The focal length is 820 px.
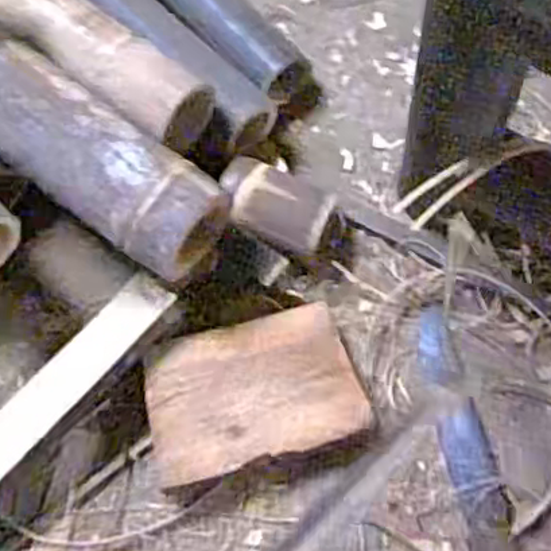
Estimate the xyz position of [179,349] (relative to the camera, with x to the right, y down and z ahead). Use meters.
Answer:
(-0.075, 0.058, 0.678)

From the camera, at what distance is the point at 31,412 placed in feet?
2.216

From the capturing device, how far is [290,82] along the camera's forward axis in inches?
30.61

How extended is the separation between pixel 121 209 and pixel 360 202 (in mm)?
233

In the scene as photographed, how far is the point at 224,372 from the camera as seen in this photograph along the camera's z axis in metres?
0.666

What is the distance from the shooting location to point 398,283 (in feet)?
2.347

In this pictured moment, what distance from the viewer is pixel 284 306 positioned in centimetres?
69.6

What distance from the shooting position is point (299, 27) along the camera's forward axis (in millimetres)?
810

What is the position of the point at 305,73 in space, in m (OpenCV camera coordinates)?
(0.030, -0.196, 0.781)

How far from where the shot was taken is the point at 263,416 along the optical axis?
652 millimetres

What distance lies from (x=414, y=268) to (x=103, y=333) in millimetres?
268

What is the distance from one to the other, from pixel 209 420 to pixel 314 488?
0.104 metres

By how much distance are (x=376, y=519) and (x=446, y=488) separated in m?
0.061

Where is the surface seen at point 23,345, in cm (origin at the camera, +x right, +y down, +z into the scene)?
(-21.5, 5.8, 73.9)

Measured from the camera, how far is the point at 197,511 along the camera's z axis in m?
0.676

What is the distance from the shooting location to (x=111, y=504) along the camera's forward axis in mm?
683
